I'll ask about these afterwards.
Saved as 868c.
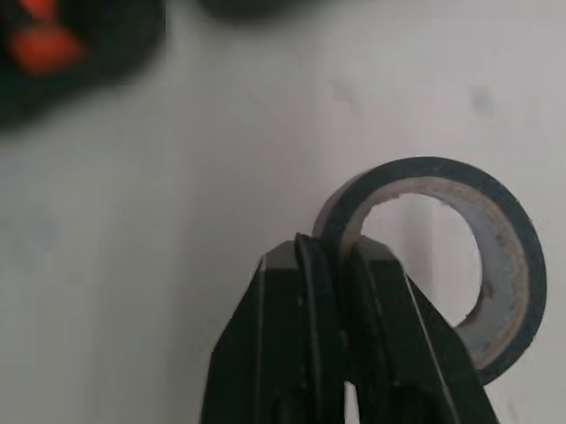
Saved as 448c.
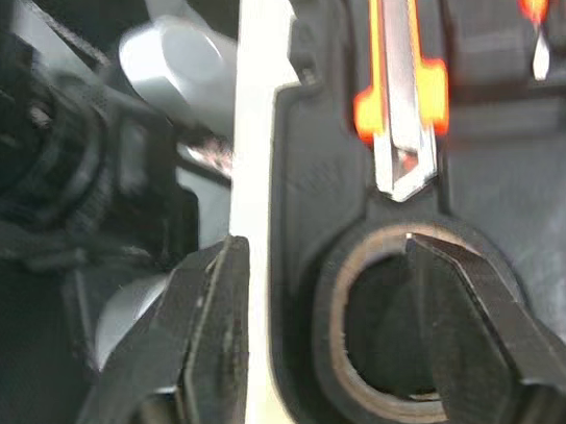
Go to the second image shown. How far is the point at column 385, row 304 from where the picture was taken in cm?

It's roughly 10.6 cm from the lens.

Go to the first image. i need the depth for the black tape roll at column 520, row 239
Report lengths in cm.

The depth is 8.5 cm.

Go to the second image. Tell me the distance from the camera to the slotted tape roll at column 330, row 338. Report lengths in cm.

It's 10.6 cm away.

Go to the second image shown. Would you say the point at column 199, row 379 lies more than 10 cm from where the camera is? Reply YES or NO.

NO

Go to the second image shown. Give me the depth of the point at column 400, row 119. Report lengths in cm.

About 12.1 cm from the camera.

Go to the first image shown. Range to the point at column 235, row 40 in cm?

15.6 cm from the camera.

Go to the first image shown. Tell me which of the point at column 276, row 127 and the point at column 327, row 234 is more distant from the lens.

Probably the point at column 276, row 127.

